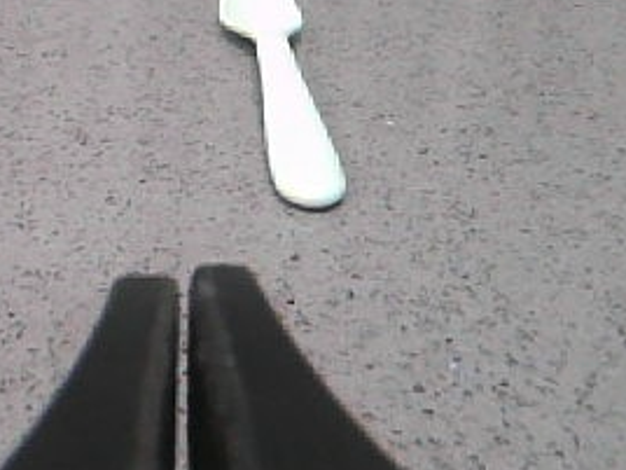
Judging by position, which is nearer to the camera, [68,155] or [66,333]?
[66,333]

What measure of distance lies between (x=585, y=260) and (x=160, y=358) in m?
0.265

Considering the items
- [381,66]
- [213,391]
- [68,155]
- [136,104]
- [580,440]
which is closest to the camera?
[213,391]

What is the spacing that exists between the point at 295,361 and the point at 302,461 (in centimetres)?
1.6

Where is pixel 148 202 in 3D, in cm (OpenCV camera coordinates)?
(-4.9, -0.9, 34.4)

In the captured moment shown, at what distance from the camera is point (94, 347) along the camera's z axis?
0.329 feet

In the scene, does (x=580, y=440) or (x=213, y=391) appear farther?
(x=580, y=440)

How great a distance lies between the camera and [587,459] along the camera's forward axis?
0.281 metres

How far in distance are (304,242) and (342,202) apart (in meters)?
0.026

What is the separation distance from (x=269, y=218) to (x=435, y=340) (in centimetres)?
6.4

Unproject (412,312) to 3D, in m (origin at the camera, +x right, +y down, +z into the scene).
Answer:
(0.026, 0.020, 0.318)

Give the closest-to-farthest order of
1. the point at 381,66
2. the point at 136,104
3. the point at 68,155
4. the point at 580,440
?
the point at 580,440, the point at 68,155, the point at 136,104, the point at 381,66

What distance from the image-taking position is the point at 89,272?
1.024 feet

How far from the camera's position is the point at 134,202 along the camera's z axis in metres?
0.343

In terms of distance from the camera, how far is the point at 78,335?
290 millimetres

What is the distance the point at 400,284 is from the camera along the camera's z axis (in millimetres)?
327

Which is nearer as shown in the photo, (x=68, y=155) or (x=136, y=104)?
(x=68, y=155)

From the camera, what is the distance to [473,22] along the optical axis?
0.493 metres

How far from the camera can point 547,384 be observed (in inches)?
11.85

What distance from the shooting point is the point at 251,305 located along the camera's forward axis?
0.361 ft

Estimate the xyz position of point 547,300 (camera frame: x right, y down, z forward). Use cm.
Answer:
(6.2, 1.7, 33.0)

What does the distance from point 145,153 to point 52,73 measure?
2.52 inches

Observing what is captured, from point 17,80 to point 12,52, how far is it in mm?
25
